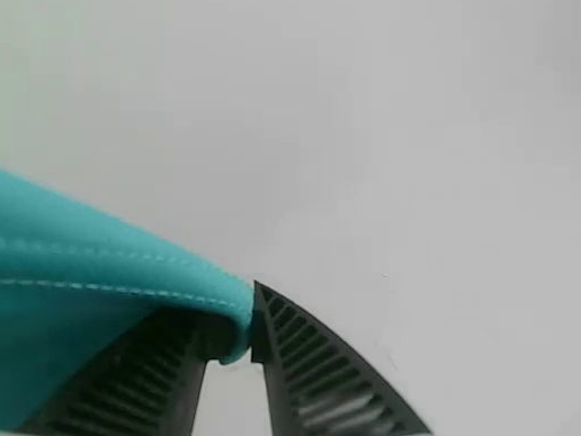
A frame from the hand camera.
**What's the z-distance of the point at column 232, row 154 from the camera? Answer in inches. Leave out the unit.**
16.6

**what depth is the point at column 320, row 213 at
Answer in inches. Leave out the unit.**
17.2

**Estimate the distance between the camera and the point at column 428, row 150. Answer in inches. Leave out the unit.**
17.3

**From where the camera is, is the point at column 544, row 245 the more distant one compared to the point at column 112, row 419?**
Yes.

